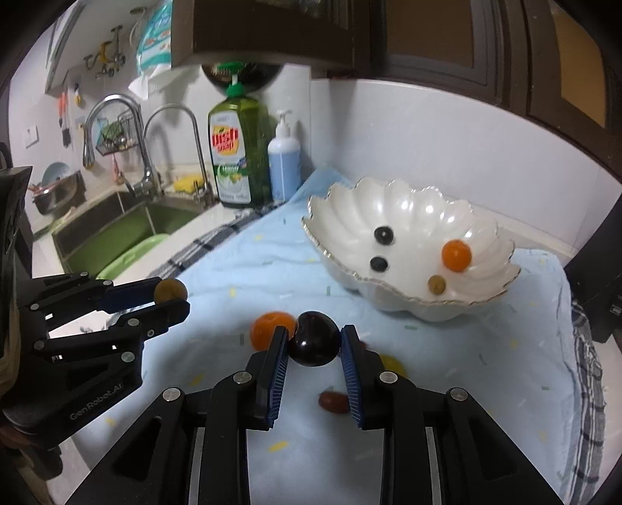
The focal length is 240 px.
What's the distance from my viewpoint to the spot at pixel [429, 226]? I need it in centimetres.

35.7

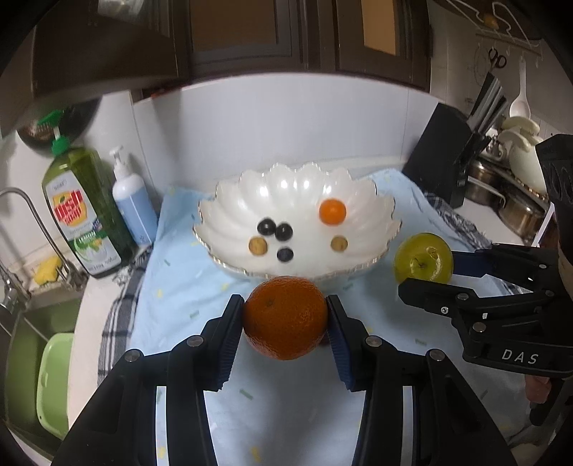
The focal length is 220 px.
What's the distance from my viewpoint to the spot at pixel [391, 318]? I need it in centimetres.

22.4

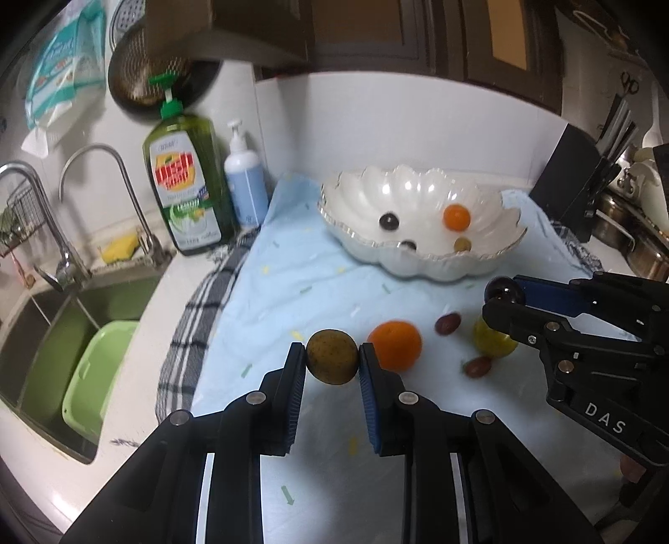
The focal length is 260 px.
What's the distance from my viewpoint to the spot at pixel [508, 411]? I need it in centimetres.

15.8

